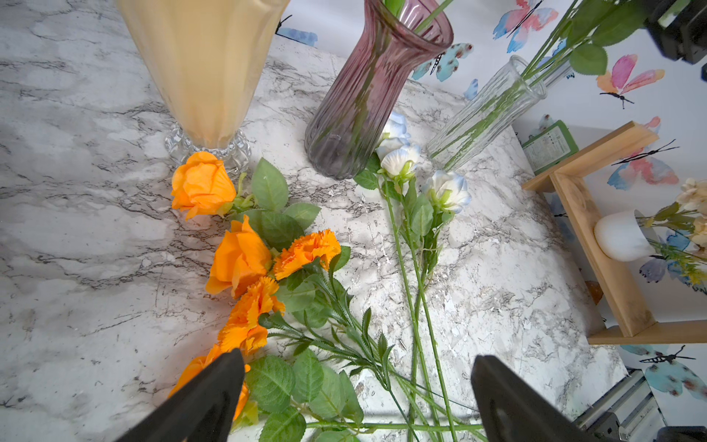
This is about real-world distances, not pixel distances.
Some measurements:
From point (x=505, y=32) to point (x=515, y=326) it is 0.599 m.
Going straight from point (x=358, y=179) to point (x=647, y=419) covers 0.750 m.
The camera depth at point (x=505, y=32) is 0.567 m.
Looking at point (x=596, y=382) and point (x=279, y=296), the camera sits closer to point (x=279, y=296).
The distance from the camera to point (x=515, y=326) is 0.441 m.
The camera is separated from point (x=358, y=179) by 0.396 m.
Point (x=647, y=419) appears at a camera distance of 0.509 m.
